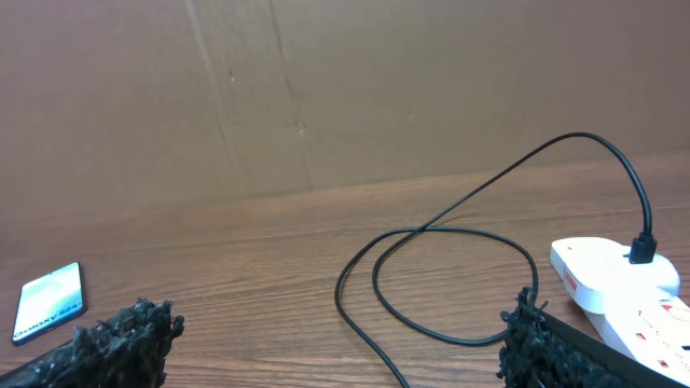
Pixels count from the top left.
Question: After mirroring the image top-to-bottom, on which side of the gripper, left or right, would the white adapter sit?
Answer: right

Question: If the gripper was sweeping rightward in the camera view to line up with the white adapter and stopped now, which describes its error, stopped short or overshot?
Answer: stopped short

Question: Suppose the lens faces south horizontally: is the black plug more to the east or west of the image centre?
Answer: west

